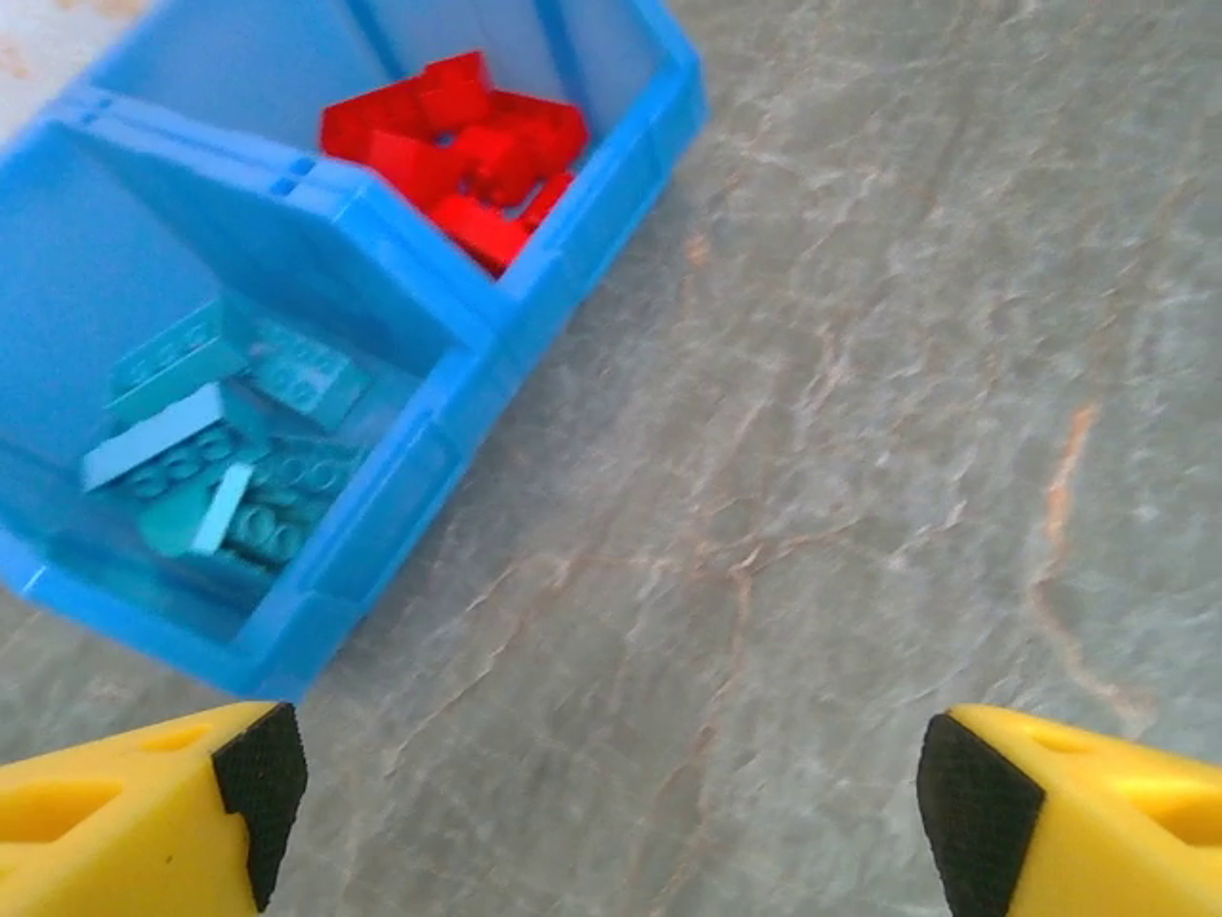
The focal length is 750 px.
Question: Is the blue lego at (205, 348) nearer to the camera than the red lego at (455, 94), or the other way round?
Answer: the blue lego

